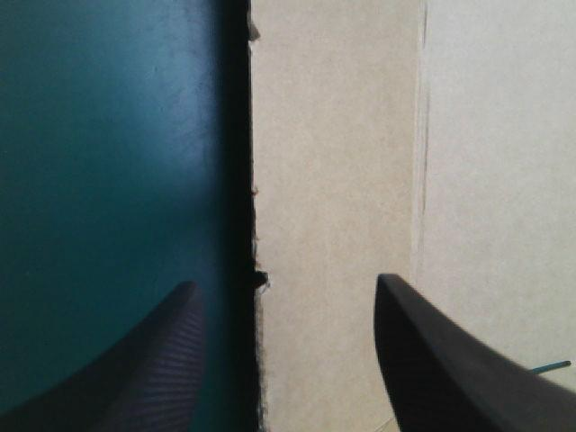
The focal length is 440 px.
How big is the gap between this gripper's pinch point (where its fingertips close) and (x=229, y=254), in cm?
8.5

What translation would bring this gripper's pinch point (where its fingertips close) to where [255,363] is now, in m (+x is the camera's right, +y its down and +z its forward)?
(-0.015, 0.049, 0.092)

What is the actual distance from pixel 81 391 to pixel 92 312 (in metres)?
0.13

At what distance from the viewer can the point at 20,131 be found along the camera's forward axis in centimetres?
17.0

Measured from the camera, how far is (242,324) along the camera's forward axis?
0.21 m

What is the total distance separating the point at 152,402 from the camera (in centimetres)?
7.8

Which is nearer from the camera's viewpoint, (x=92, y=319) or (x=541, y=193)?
(x=92, y=319)

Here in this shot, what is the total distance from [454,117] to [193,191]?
0.450 feet

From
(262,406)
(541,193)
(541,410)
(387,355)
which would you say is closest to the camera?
(541,410)

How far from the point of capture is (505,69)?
23.6cm

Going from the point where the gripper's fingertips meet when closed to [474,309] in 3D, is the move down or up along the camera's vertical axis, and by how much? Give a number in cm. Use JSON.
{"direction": "down", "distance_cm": 3.3}

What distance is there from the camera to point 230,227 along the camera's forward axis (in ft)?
0.65

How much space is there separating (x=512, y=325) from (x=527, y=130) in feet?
0.37

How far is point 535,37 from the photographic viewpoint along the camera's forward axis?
23.9 cm

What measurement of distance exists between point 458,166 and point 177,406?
0.19 m

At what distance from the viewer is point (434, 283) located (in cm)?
23.9

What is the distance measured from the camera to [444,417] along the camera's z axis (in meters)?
0.07

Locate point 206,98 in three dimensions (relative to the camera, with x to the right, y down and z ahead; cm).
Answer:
(-3.3, -4.1, 18.9)

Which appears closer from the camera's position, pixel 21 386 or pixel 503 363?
pixel 503 363

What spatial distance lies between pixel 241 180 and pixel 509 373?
5.58 inches

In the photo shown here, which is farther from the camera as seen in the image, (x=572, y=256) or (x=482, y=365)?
(x=572, y=256)

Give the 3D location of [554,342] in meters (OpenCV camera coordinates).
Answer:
(0.165, 0.091, 0.274)

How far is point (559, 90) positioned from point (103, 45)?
0.23 m

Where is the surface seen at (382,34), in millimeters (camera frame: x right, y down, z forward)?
(46, -75, 209)

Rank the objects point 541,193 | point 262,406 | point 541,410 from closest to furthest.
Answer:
point 541,410
point 262,406
point 541,193

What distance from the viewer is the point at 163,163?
0.19 meters

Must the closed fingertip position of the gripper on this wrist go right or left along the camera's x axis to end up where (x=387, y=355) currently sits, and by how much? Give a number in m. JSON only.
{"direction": "right", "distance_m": 0.023}
